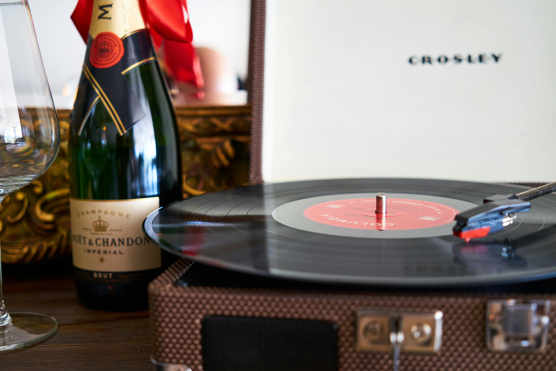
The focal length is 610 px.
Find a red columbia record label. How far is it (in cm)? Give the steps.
Location: (392, 218)
Edge pixels: (303, 213), (458, 213)
Size in the image = 458 - 303 = 155 px
True size ~ 10.4 cm
Distance = focal length * true size / size in the image = 610 * 10.4 / 155 = 40.9 cm
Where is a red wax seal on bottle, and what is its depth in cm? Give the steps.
Location: (105, 50)
Edge pixels: (95, 66), (116, 35)
Size in the image = sqrt((116 - 95)**2 + (66 - 35)**2) = 37 px
True size ~ 2.8 cm
Distance = focal length * true size / size in the image = 610 * 2.8 / 37 = 46.2 cm
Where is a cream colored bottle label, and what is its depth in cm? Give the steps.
Location: (113, 234)
Edge pixels: (71, 223), (159, 249)
Size in the image = sqrt((159 - 71)**2 + (249 - 223)**2) = 92 px
True size ~ 6.6 cm
Distance = focal length * true size / size in the image = 610 * 6.6 / 92 = 43.8 cm
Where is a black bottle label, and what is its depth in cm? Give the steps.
Location: (113, 77)
Edge pixels: (79, 134), (124, 36)
Size in the image = sqrt((124 - 79)**2 + (134 - 36)**2) = 108 px
True size ~ 8.1 cm
Distance = focal length * true size / size in the image = 610 * 8.1 / 108 = 45.8 cm
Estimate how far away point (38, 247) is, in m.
0.534
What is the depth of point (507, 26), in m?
0.536
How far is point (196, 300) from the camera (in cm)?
30.6
